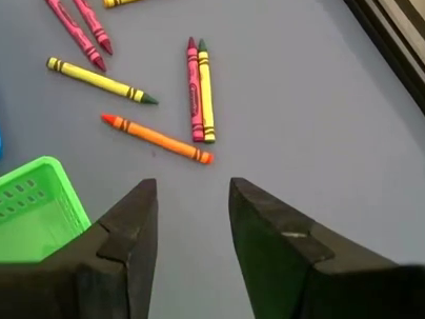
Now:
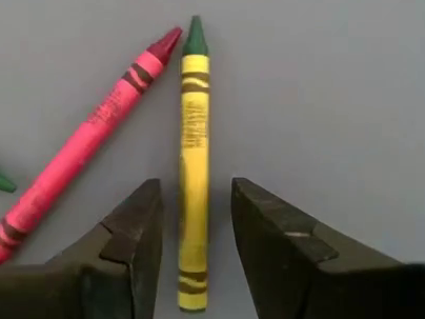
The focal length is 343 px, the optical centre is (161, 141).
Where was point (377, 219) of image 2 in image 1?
[292, 104]
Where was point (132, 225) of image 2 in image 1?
on the gripper
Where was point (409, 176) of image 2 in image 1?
[301, 88]
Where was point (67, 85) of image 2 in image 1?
[170, 65]
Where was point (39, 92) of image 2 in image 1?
[160, 68]
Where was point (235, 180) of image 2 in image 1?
on the gripper
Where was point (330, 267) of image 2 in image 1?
on the gripper
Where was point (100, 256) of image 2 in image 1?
on the gripper
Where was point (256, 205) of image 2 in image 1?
on the gripper
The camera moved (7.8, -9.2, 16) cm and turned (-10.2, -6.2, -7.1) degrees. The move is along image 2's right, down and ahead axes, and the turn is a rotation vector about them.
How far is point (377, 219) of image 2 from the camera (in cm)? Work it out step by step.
In image 1: (292, 104)
Lens distortion: small
Corrected for the turn = (292, 104) rotated by (10.2, 6.2, 7.1) degrees = (350, 58)
Parallax in y = 58 - 219 = -161 px
Pixels from centre = 58 - 141 = -83 px
Depth = (focal length * move down - pixels from centre * move ahead) / parallax = (343 * (-9.2) - (-83) * 16) / (-161) = (-3155.6 - (-1328)) / (-161) = -1827.6 / (-161) = 11.4 cm
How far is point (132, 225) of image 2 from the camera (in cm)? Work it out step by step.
In image 1: it moves with the camera, so can't triangulate
Estimated depth: about 7.3 cm
